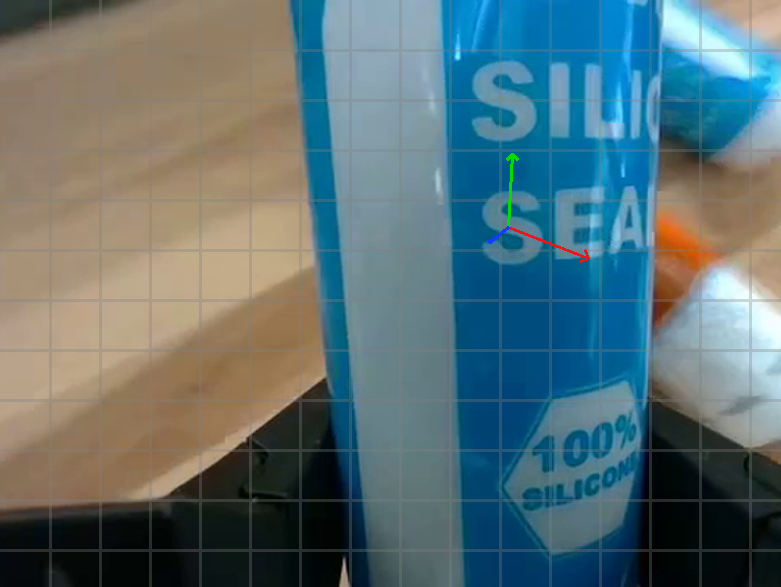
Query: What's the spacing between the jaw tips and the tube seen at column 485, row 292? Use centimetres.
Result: Approximately 5.4 cm
